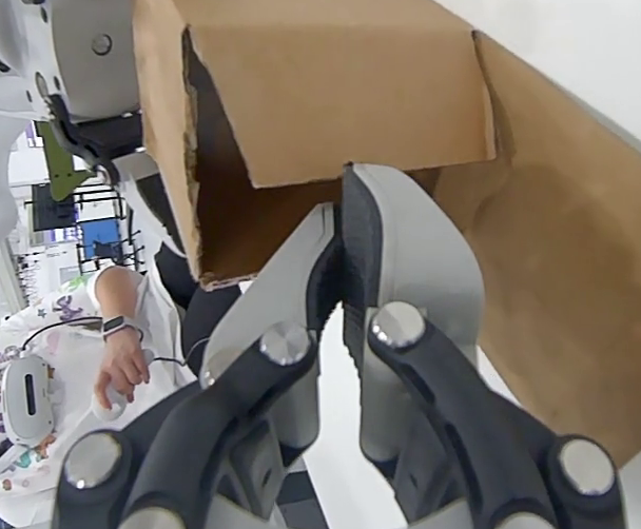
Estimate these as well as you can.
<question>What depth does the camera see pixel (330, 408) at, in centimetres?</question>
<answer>31.6</answer>
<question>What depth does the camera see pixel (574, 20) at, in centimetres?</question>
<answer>9.8</answer>
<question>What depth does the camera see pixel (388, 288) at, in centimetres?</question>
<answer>8.8</answer>
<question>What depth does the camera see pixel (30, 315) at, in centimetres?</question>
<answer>104.2</answer>
